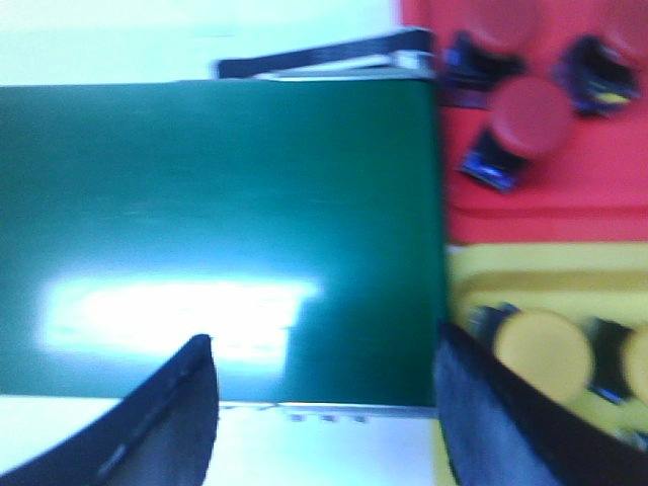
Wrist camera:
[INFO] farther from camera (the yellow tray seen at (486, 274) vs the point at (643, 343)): The yellow tray seen at (486, 274)
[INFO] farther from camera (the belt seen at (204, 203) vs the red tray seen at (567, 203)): The red tray
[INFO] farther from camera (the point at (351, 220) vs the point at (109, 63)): The point at (109, 63)
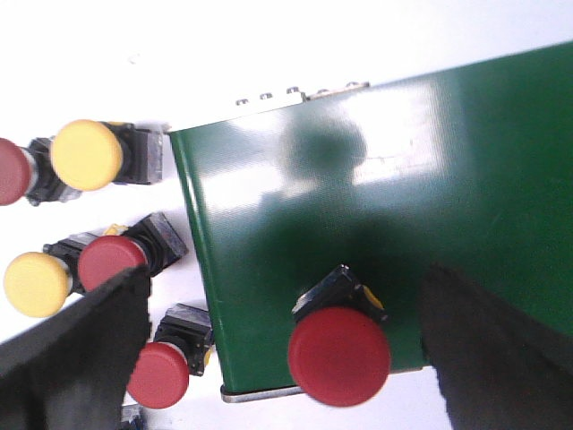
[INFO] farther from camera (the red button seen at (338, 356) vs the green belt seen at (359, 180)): The green belt
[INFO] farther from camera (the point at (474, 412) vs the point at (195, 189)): The point at (195, 189)
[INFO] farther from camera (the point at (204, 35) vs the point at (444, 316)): The point at (204, 35)
